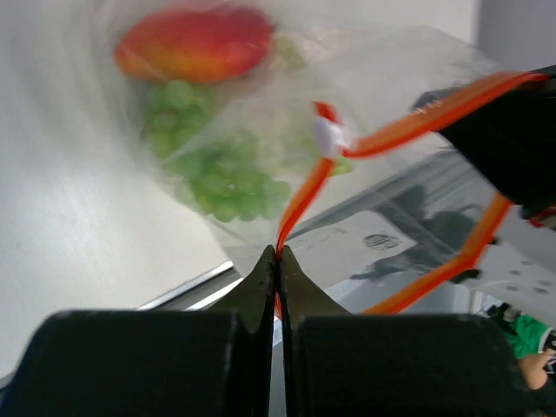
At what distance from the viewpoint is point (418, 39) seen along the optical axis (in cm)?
42.4

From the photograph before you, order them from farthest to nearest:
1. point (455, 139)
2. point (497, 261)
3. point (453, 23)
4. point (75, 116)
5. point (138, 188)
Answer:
1. point (453, 23)
2. point (497, 261)
3. point (138, 188)
4. point (75, 116)
5. point (455, 139)

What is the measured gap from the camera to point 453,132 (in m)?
0.201

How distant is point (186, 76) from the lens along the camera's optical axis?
0.246 metres

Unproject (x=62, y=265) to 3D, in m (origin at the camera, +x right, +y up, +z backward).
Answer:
(-0.168, -0.043, -0.263)

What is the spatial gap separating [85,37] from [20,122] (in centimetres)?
7.1

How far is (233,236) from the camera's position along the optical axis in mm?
338

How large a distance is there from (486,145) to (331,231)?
25.9 cm

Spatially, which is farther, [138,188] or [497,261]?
[497,261]

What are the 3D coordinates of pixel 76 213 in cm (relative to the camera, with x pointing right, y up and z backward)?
(-15.3, -0.2, -25.7)

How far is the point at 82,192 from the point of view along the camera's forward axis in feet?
0.837

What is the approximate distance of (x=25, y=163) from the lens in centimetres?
22.9

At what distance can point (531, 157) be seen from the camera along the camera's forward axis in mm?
183

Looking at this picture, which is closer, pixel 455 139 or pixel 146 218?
pixel 455 139

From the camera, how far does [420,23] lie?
1.370ft

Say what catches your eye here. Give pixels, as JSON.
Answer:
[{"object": "zip-top bag", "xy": [253, 140]}, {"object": "white label", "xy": [352, 248]}]

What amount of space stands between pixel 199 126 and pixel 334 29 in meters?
0.194

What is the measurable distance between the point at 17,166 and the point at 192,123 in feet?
0.392
